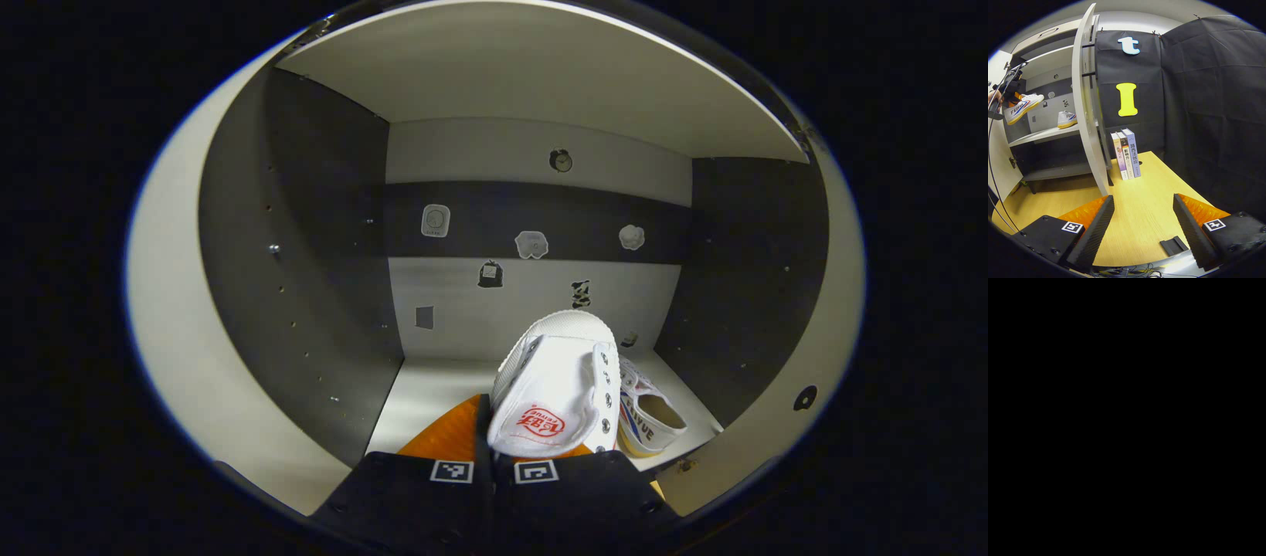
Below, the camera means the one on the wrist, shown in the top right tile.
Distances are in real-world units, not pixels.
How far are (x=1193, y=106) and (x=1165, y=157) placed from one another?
56.7 cm

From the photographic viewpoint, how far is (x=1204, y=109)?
0.618 meters

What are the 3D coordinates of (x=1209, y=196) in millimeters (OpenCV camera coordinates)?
(579, 467, 647)

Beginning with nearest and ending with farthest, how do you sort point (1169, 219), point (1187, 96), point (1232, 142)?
point (1169, 219), point (1232, 142), point (1187, 96)

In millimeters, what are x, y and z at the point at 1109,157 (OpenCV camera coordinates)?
(-74, 86, 492)

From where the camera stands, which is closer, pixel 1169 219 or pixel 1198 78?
pixel 1169 219

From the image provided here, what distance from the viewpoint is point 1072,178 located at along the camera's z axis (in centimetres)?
62.8

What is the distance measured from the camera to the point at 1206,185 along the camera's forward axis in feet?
2.223

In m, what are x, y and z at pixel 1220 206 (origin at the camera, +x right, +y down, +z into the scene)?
(0.637, 0.538, 0.550)

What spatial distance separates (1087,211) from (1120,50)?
1085 millimetres

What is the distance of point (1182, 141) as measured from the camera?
0.841 m

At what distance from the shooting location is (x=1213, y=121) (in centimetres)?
57.7

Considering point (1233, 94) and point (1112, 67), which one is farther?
point (1112, 67)

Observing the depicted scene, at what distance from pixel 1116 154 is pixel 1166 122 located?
0.604 meters

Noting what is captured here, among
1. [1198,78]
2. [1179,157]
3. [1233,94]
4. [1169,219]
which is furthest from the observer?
[1179,157]

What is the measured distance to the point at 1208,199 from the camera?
65.3 centimetres

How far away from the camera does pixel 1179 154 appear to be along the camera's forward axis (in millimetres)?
891

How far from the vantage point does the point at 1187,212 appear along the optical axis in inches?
3.22

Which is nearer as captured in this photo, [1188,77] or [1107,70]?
[1188,77]

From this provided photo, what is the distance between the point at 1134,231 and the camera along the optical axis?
269 millimetres

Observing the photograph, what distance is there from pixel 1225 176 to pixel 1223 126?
13.56 inches

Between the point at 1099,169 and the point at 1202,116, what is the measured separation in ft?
2.240

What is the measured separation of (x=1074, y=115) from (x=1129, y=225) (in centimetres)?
55.8
